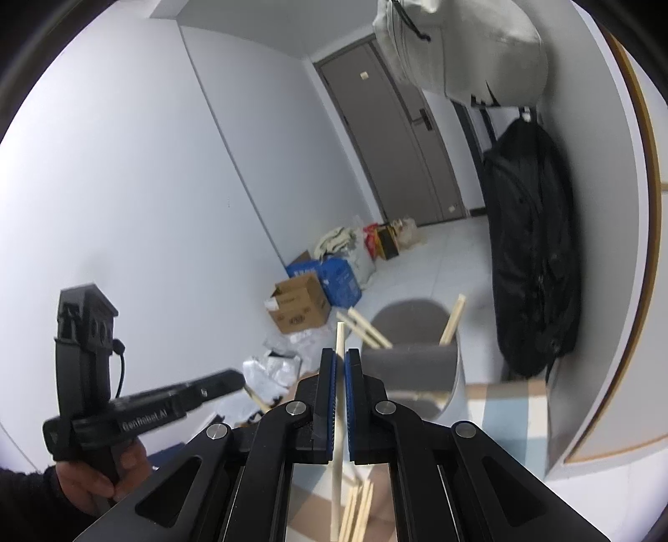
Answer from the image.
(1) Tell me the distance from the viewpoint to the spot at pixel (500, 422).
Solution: Around 0.248 m.
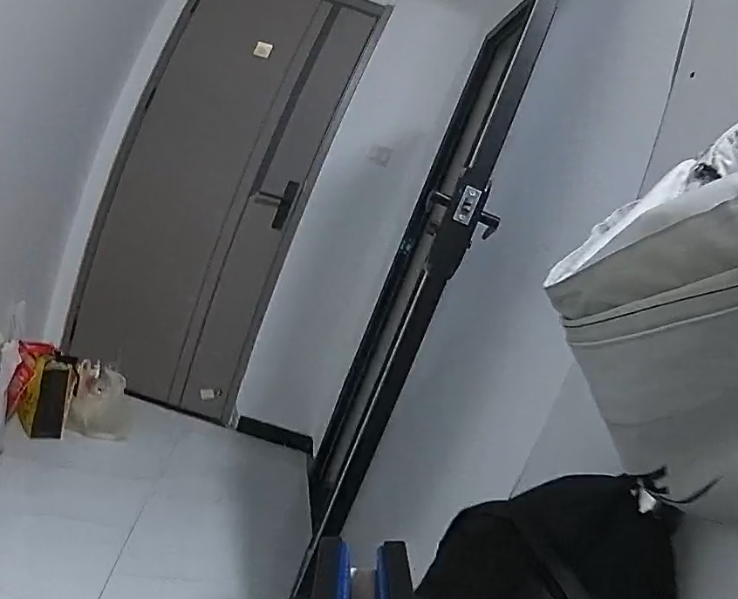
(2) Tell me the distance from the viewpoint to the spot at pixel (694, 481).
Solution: Around 0.274 m.
